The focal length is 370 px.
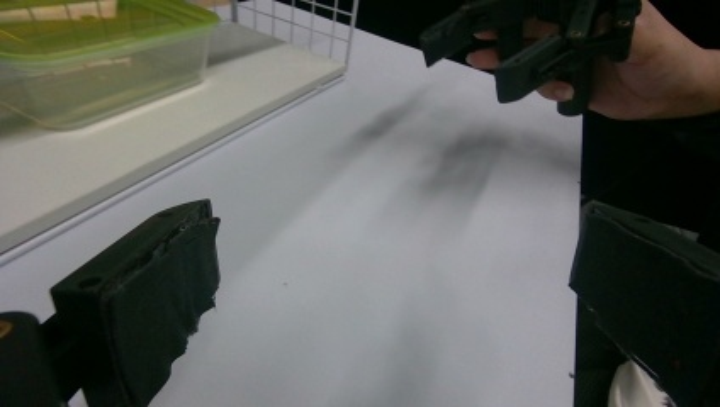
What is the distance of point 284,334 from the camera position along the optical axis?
167 mm

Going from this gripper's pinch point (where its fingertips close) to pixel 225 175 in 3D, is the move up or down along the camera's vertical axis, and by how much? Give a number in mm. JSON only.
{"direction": "up", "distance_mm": 26}

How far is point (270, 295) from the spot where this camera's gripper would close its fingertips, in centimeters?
9.3

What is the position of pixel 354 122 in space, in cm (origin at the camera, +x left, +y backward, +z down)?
(0.5, -33.0, -7.2)

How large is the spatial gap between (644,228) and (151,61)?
0.928 feet

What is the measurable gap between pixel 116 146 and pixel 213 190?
0.063m

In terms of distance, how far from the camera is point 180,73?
0.278m

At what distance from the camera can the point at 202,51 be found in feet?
0.933

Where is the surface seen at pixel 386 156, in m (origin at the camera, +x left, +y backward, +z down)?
(-0.021, -0.297, -0.038)

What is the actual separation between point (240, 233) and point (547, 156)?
0.290 metres

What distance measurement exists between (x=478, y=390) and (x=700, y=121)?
29.8cm

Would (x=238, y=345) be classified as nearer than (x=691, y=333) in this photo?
No

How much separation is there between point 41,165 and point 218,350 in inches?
5.80

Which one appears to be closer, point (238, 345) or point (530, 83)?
point (238, 345)

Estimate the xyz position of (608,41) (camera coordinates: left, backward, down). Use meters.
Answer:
(-0.135, -0.198, -0.088)

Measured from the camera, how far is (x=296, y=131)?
0.302 m

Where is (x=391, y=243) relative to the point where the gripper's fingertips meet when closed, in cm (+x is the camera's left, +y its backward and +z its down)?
(-0.9, -11.0, 1.6)

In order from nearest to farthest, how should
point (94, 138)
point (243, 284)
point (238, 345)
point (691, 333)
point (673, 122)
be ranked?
1. point (691, 333)
2. point (238, 345)
3. point (243, 284)
4. point (94, 138)
5. point (673, 122)

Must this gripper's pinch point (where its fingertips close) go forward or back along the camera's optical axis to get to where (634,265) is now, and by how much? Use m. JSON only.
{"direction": "back", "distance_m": 0.039}

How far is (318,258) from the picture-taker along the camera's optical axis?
0.204 metres

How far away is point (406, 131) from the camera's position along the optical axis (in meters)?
0.337

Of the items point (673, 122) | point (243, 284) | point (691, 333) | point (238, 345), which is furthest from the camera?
point (673, 122)

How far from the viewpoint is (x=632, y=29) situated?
197 mm

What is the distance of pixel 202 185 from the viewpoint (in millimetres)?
232

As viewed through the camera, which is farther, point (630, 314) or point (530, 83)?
point (530, 83)

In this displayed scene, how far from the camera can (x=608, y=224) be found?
0.080m

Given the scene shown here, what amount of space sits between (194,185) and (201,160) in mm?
27
